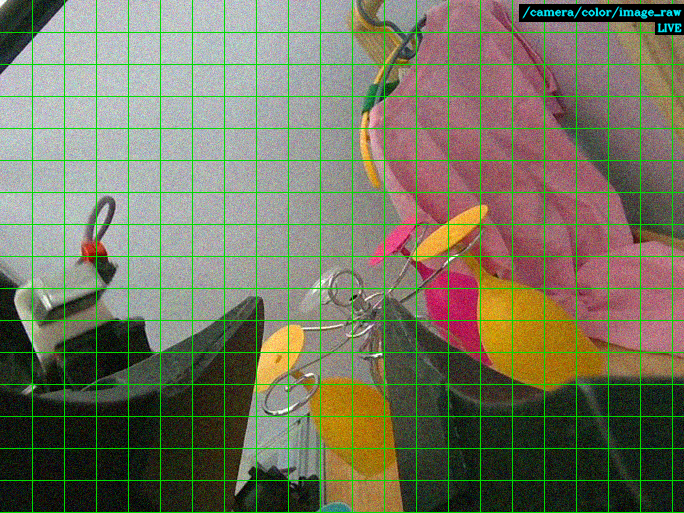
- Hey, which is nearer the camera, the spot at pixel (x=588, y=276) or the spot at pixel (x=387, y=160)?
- The spot at pixel (x=387, y=160)
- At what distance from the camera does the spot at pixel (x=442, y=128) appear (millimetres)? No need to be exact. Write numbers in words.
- Five hundred eighty-seven millimetres
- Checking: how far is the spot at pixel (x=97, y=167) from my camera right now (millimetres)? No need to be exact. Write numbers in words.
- Eight hundred four millimetres
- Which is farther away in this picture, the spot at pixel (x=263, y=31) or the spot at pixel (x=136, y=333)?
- The spot at pixel (x=263, y=31)
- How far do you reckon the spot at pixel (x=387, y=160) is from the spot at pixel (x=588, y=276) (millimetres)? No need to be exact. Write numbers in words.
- Three hundred sixty-seven millimetres
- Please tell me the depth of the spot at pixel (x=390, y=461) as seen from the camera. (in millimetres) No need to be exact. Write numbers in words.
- Four hundred thirty-two millimetres
